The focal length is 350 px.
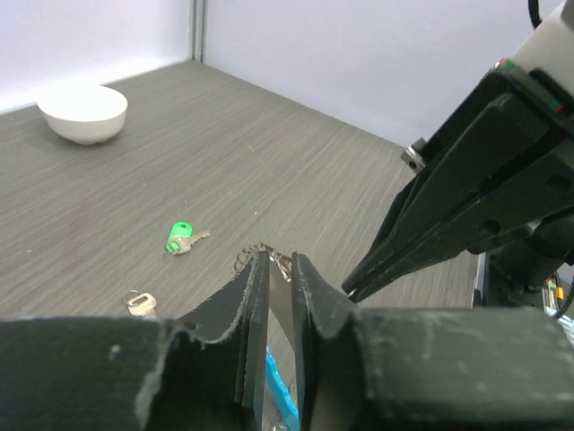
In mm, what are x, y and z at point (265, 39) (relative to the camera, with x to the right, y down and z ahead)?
(-50, -390, 771)

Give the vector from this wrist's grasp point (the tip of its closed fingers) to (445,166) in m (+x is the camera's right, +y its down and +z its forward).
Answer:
(0.074, -0.041, 0.008)

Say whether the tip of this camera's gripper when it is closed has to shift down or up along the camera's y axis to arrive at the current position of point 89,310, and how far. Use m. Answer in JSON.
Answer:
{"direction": "down", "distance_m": 0.066}

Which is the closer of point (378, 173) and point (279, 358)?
point (279, 358)

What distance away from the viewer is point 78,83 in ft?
2.074

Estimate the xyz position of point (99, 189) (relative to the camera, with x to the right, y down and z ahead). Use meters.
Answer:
(-0.236, -0.035, 0.438)

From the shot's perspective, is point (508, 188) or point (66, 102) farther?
point (66, 102)

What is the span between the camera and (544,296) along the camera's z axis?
0.459 m

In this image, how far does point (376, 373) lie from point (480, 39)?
2.356 ft

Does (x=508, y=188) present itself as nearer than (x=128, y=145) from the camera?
Yes

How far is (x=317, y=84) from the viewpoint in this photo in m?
0.764

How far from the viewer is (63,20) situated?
56.2 centimetres

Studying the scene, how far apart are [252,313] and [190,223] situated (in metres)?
0.359

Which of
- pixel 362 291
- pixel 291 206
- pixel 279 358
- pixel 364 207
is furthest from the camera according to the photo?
pixel 364 207

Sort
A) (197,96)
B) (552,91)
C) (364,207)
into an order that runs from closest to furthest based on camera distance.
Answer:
(552,91) → (364,207) → (197,96)

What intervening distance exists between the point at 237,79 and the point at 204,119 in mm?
224

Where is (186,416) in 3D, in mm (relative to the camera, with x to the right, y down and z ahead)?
(-12, 23, 40)

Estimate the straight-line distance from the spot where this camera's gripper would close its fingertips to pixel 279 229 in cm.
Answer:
30.0

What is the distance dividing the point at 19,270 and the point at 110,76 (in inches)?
19.17

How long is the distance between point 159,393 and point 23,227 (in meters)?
0.434

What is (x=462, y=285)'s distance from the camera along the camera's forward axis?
44.3cm

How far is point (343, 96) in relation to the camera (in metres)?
0.751

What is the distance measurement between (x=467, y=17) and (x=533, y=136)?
58.5 cm

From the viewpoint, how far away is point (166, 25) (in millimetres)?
754

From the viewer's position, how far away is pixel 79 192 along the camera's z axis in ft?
1.401

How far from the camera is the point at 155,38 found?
0.743m

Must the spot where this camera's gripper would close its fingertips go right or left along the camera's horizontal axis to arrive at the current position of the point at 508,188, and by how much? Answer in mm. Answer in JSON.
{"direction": "right", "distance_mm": 94}
